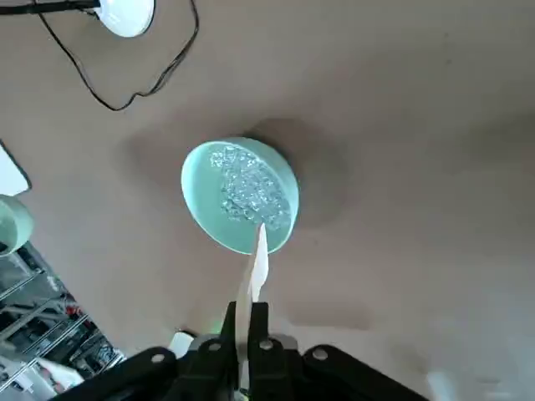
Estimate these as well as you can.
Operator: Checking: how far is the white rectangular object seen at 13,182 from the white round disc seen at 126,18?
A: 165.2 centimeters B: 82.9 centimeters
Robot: B
